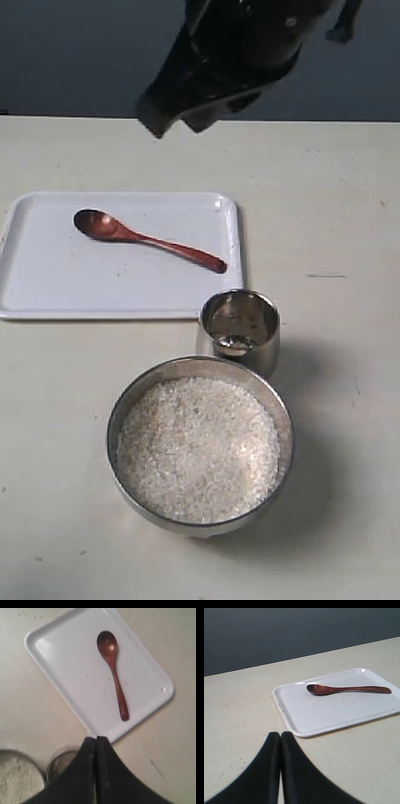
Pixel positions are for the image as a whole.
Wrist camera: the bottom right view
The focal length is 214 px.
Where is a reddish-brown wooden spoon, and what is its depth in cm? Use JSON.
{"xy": [348, 688], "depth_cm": 51.1}
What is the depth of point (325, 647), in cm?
98.6
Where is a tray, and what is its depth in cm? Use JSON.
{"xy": [335, 714], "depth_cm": 44.0}
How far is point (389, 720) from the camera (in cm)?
40.9
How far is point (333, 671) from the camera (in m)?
0.613
